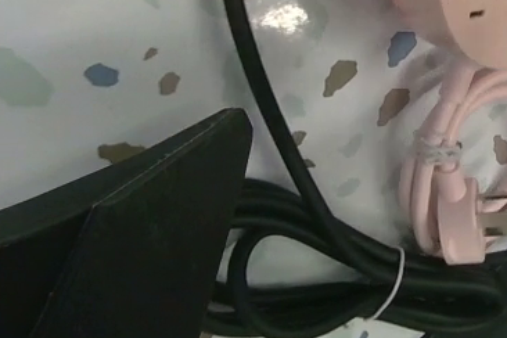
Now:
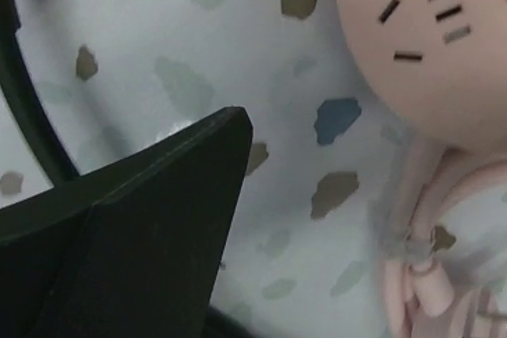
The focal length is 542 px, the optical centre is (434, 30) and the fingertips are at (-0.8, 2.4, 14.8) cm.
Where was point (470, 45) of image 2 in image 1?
out of view
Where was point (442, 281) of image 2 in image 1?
[460, 177]
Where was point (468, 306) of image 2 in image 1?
[474, 192]
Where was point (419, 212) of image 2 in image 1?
[452, 125]
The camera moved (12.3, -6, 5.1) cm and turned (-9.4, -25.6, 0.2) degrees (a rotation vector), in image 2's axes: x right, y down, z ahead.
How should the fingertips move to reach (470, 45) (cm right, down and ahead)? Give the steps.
Same point in image 1: out of view, so can't triangulate
Depth by eye ≈ 14.5 cm
Right of the camera = (x - centre x) × depth / focal length = (470 - 434) × 14.5 / 542 = 1.0 cm
Down from the camera = (y - centre y) × depth / focal length = (45 - 30) × 14.5 / 542 = 0.4 cm
Offset = (right, down, depth) - fingertips = (1.0, 0.4, 14.5) - (-0.8, 2.4, 14.8) = (1.8, -2.0, -0.3) cm
If I closed now, would that point be between the fingertips? maybe
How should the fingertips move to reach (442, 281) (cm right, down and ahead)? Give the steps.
Same point in image 1: (460, 177)
Lens distortion: small
Corrected for the turn = (460, 177) rotated by (9.4, 25.6, -0.2) degrees = (722, 96)
Disparity in x = 722 - 442 = 280 px
Pixels from centre = 722 - 434 = 288 px
Depth = (focal length × move right - pixels from centre × move ahead) / disparity = (542 × 12.3 - 288 × 5.1) / 280 = (6666.6 - 1468.8) / 280 = 5197.8 / 280 = 18.6 cm
Right of the camera = (x - centre x) × depth / focal length = (442 - 434) × 18.6 / 542 = 0.3 cm
Down from the camera = (y - centre y) × depth / focal length = (281 - 30) × 18.6 / 542 = 8.6 cm
Offset = (right, down, depth) - fingertips = (0.3, 8.6, 18.6) - (-0.8, 2.4, 14.8) = (1.1, 6.2, 3.8) cm
If I closed now, would that point be between the fingertips? no
